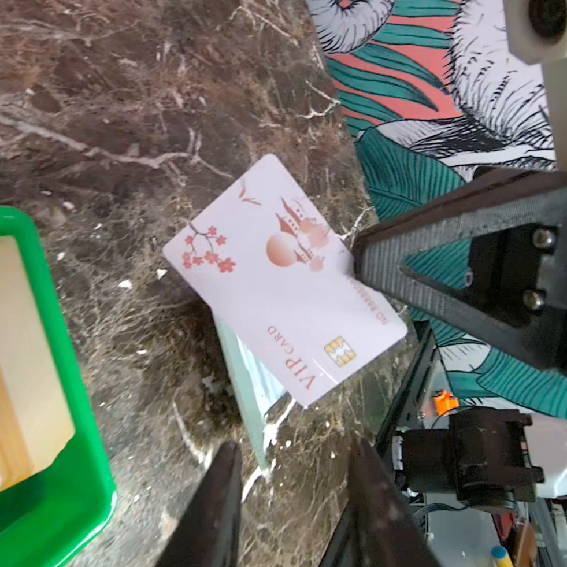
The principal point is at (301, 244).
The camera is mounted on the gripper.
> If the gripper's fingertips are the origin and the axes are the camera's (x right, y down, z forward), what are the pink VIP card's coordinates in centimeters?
(-1.2, -4.5, 5.2)
